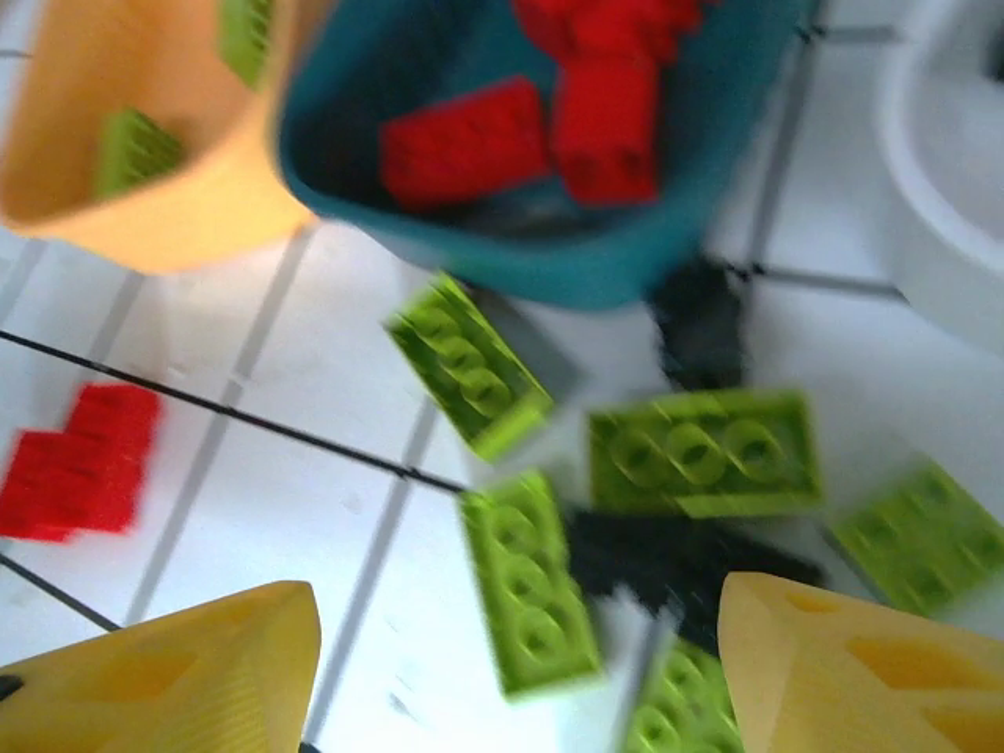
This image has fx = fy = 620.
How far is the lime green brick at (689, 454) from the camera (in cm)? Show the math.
True size ~ 6.1 cm
Endpoints: (592, 458), (815, 450)
Size in the image = sqrt((815 - 592)**2 + (458 - 450)**2) = 223 px
Distance from the camera = focal length * true size / size in the image = 620 * 6.1 / 223 = 17.0 cm
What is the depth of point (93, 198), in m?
0.32
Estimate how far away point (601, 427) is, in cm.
19.0
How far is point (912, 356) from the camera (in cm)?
18.4
